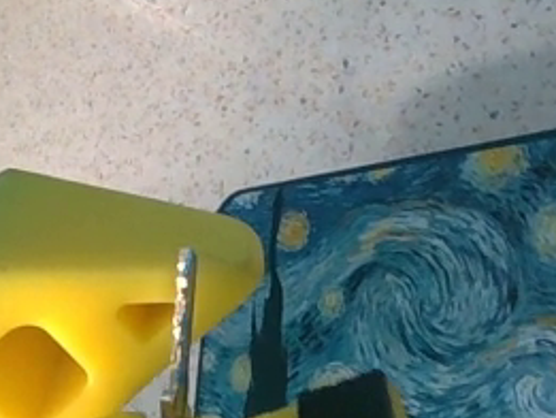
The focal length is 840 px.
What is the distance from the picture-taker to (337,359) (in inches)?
9.41

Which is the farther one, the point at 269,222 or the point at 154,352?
the point at 269,222

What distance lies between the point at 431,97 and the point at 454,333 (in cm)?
14.0

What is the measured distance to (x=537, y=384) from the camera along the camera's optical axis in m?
0.198

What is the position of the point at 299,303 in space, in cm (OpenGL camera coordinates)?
(0.6, -2.8, -25.4)

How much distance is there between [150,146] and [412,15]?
0.175m

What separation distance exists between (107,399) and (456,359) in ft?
0.447

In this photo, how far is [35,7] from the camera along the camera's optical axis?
618mm

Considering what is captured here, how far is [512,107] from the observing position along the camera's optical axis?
30.7 centimetres

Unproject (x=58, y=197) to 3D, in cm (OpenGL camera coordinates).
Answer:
(-2.8, 0.1, -10.4)

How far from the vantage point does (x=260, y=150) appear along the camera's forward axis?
1.297 ft

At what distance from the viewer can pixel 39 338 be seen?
9.7cm

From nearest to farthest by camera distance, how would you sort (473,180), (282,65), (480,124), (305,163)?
(473,180) → (480,124) → (305,163) → (282,65)

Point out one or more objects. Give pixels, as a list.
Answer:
- slim dark metal key (180,299)

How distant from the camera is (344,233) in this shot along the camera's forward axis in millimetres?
247

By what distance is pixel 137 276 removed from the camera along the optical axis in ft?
0.297

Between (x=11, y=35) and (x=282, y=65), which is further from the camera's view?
(x=11, y=35)

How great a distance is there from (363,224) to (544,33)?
114mm
